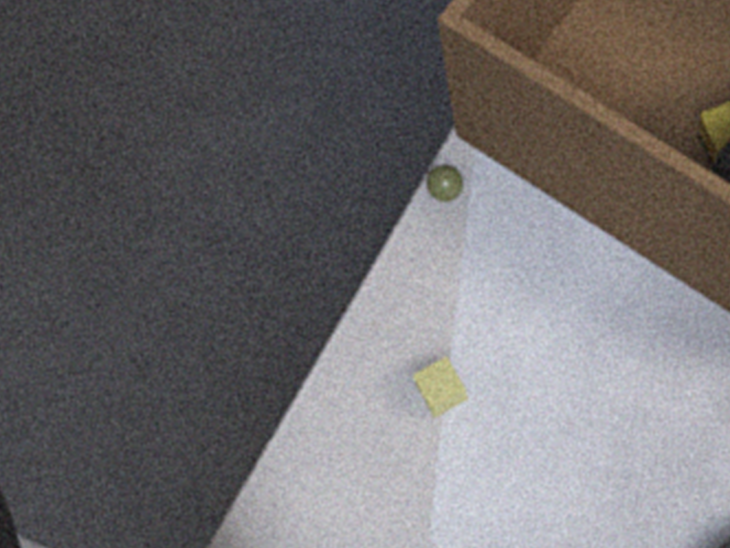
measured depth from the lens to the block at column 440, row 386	113cm
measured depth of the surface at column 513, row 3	112cm
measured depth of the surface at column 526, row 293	117cm
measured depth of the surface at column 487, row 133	116cm
